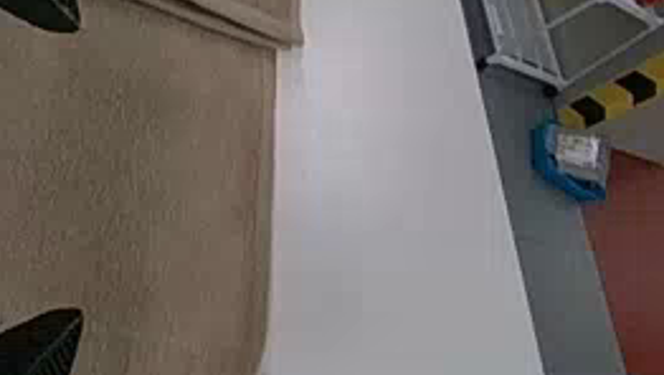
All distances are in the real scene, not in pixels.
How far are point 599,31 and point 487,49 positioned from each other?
0.421 m

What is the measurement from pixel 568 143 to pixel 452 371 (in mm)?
1822

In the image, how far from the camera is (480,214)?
1.413ft

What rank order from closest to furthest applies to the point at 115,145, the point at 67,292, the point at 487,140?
the point at 67,292 → the point at 115,145 → the point at 487,140

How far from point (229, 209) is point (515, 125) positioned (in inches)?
75.53

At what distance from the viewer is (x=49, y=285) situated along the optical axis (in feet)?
0.755

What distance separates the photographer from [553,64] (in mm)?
2202

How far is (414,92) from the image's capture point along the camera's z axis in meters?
0.440

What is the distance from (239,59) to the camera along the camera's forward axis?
0.337 meters

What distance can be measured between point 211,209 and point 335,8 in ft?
0.692

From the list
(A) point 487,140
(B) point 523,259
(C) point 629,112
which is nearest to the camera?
(A) point 487,140

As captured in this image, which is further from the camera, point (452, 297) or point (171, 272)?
point (452, 297)

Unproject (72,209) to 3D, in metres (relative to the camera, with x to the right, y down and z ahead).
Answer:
(-0.119, 0.010, 0.245)

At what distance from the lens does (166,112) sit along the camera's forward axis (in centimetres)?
29.1

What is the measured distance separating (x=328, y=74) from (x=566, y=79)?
206.0 centimetres

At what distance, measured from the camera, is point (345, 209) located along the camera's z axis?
0.356 meters

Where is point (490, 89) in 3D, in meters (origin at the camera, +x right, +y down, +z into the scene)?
(0.577, -0.360, 2.046)

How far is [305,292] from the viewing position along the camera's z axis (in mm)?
316

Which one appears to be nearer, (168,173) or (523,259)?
(168,173)

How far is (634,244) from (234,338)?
7.632 feet

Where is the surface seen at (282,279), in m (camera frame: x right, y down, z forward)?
(-0.028, 0.052, 0.311)

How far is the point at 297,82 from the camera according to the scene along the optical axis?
1.222 ft

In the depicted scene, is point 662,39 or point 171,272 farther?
point 662,39
